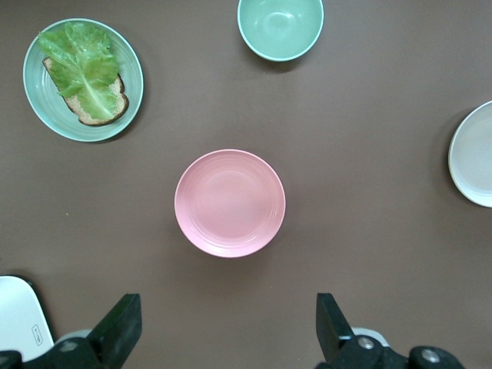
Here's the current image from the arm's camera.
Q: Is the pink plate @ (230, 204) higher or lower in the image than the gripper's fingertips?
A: higher
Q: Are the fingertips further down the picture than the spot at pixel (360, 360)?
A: no
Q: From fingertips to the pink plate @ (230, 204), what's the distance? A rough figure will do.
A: 393 millimetres
